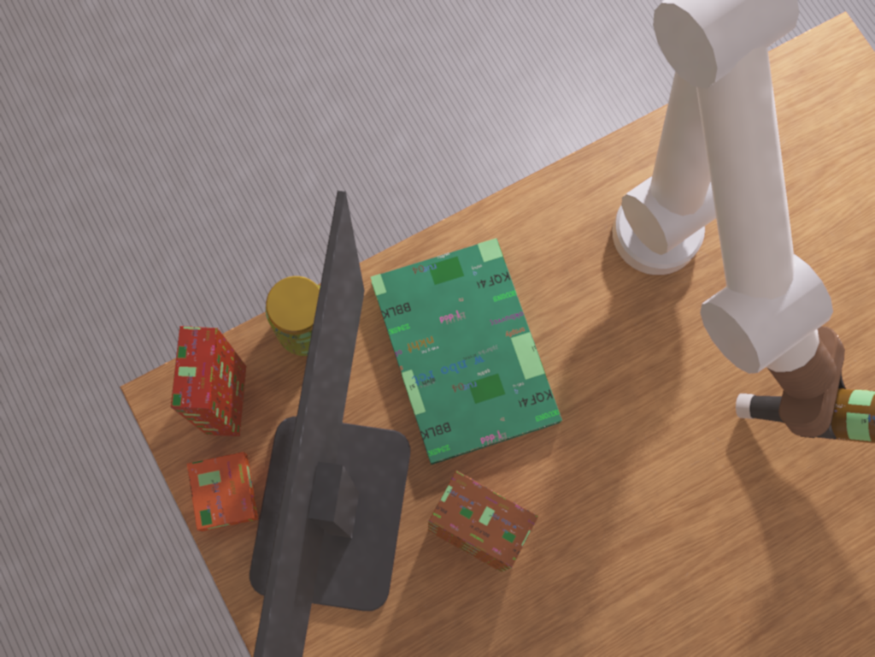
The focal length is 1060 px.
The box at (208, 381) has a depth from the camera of 1.14 m.
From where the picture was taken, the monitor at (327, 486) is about 1.03 m away.
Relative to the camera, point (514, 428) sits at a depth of 1.31 m.
